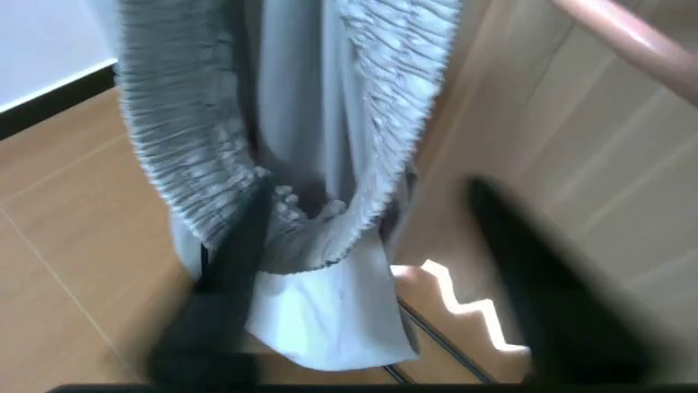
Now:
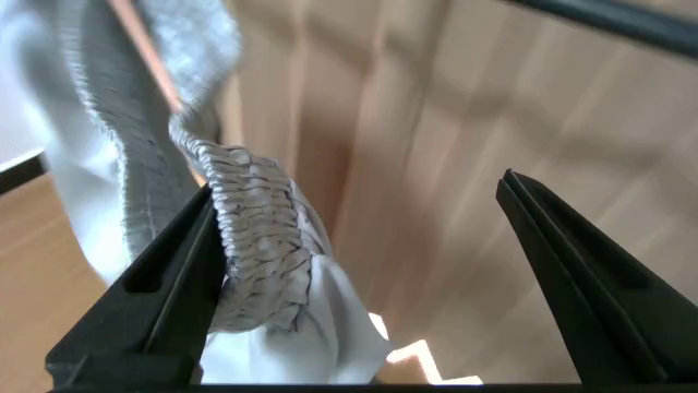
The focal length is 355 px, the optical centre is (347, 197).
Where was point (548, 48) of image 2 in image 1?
out of view
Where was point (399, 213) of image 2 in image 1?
[510, 155]
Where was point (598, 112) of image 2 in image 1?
out of view
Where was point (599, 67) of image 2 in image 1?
out of view
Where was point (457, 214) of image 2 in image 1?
[590, 162]
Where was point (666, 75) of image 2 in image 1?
out of view
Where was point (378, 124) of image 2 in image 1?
[518, 37]
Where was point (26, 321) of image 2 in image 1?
[102, 228]
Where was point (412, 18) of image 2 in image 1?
out of view
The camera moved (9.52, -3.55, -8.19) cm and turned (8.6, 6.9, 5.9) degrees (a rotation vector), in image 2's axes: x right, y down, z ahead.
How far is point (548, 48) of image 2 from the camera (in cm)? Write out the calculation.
Same point in image 1: out of view, so can't triangulate
Depth by eye ≈ 41.8 cm
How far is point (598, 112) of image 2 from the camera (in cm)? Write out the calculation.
Same point in image 1: out of view, so can't triangulate
Depth by eye ≈ 44.3 cm
